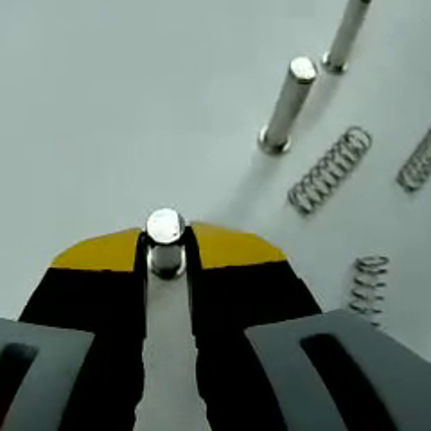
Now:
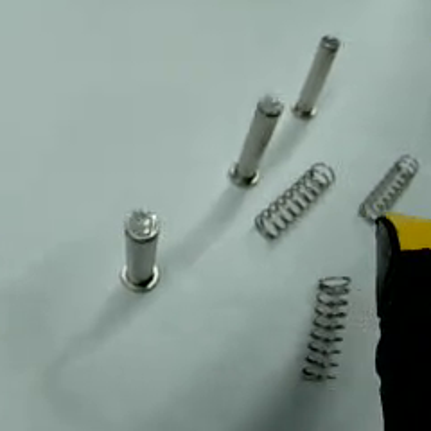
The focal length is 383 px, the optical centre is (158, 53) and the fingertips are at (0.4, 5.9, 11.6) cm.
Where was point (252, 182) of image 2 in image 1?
[283, 149]
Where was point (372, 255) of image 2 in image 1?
[411, 228]
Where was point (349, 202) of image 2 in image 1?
[387, 168]
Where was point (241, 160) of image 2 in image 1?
[271, 127]
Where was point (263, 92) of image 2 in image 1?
[291, 52]
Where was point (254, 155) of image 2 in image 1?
[285, 121]
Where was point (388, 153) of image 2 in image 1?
[425, 113]
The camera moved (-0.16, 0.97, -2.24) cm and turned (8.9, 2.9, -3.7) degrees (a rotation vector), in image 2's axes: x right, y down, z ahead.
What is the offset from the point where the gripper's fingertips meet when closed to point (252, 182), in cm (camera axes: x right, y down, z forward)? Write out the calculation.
Same point in image 1: (283, 149)
Lens distortion: large, but it has little effect on this depth
Without the rotation = (283, 149) rotated by (-8.9, -2.9, 3.7) degrees = (259, 221)
Disparity in y = 221 - 182 = 39 px
Pixels from centre = 221 - 53 = 168 px
Depth = (focal length · move down - pixels from centre · move ahead) / disparity = (383 · 0.97 - 168 · (-2.24)) / 39 = (371.51 - (-376.32)) / 39 = 747.83 / 39 = 19.2 cm
Right of the camera ≈ 5.0 cm
Down from the camera ≈ 6.9 cm
Offset = (right, down, depth) - fingertips = (5.0, 6.9, 19.2) - (0.4, 5.9, 11.6) = (4.6, 1.0, 7.6) cm
Between the fingers? no
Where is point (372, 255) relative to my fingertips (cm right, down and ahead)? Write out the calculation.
Same point in image 1: (411, 228)
Lens distortion: large, but it has little effect on this depth
Without the rotation = (411, 228) rotated by (-8.9, -2.9, 3.7) degrees = (391, 316)
Disparity in y = 316 - 255 = 61 px
Pixels from centre = 316 - 53 = 263 px
Depth = (focal length · move down - pixels from centre · move ahead) / disparity = (383 · 0.97 - 263 · (-2.24)) / 61 = (371.51 - (-589.12)) / 61 = 960.63 / 61 = 15.7 cm
Right of the camera ≈ 11.2 cm
Down from the camera ≈ 10.6 cm
Offset = (right, down, depth) - fingertips = (11.2, 10.6, 15.7) - (0.4, 5.9, 11.6) = (10.8, 4.7, 4.1) cm
Between the fingers? no
